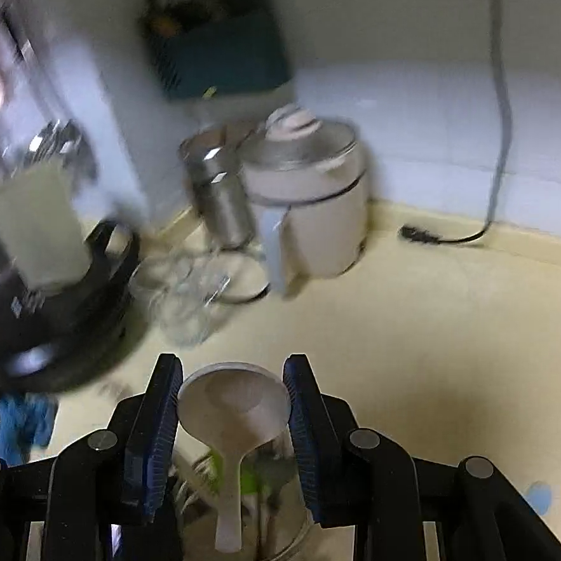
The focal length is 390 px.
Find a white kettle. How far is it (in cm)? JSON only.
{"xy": [303, 165], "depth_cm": 43.9}
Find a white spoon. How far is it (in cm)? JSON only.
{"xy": [232, 406], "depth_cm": 11.9}
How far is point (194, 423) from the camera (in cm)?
11.6
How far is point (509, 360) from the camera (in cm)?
35.1
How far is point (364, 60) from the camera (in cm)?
45.8
